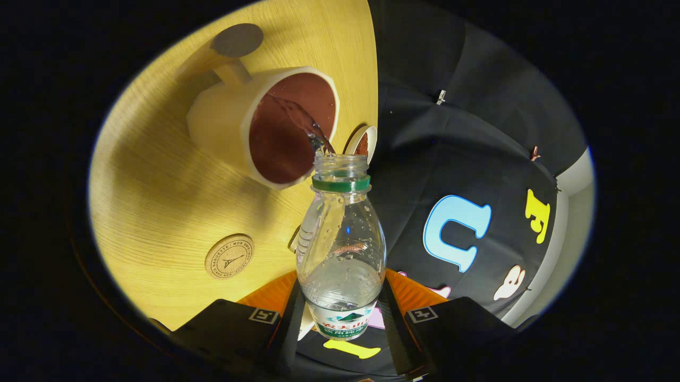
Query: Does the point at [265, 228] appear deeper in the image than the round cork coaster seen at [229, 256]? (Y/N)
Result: Y.
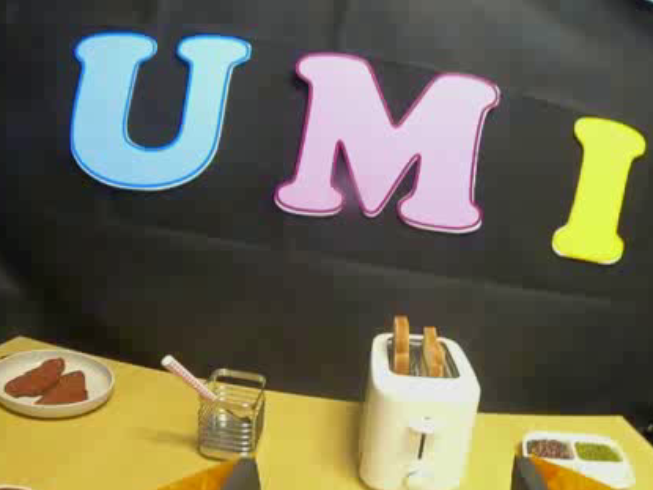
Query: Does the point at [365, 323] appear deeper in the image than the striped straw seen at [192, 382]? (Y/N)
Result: Y.
